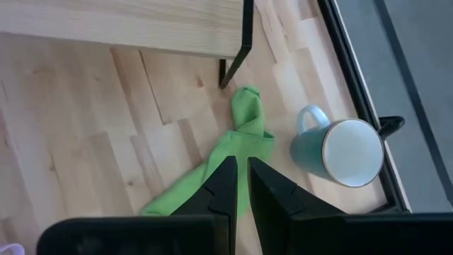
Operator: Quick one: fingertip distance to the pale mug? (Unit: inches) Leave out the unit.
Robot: 9.7
